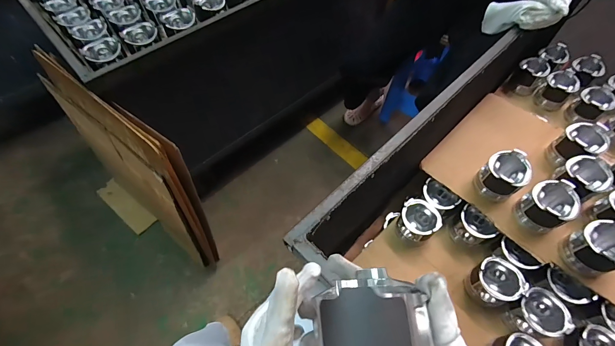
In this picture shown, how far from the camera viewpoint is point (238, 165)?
1240 millimetres

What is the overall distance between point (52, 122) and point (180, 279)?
3.382 ft

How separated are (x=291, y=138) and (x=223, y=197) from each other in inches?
16.34

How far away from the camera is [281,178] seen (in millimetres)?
1282

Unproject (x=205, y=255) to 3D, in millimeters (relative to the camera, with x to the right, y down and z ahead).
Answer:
(-341, 278, 1008)

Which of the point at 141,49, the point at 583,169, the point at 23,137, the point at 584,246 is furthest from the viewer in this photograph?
the point at 23,137

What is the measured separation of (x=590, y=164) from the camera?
627 mm

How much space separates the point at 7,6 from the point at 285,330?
1.613 m

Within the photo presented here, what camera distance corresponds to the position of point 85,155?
4.461 ft

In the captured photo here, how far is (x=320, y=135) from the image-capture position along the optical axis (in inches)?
55.04

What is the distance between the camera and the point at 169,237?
1144 millimetres

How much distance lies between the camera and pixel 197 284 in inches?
41.20

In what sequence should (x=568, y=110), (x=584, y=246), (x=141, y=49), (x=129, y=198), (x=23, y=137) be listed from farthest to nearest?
(x=23, y=137) > (x=129, y=198) > (x=568, y=110) > (x=141, y=49) > (x=584, y=246)

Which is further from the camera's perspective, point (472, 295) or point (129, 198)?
point (129, 198)

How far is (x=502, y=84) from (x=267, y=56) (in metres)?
0.774

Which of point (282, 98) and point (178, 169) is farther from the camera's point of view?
point (282, 98)

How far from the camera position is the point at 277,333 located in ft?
0.586

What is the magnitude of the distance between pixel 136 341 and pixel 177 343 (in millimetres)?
520

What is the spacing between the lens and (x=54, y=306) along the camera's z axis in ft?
3.482

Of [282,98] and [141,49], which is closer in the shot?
[141,49]

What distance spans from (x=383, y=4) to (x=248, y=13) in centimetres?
59.4

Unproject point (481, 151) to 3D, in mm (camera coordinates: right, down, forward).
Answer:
(427, -52, 739)

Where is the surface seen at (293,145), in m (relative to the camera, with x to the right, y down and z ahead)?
(-0.065, -0.124, 1.378)
